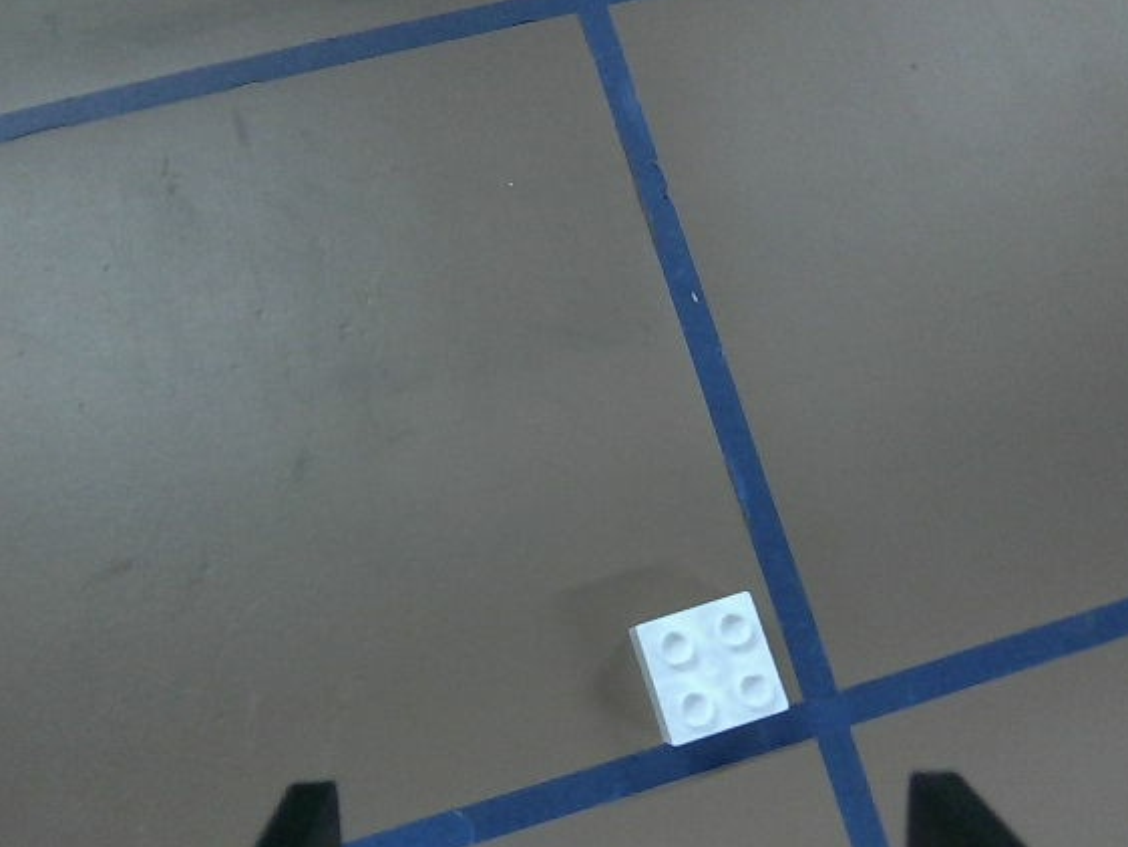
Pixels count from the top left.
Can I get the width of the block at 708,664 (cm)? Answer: about 3.3cm
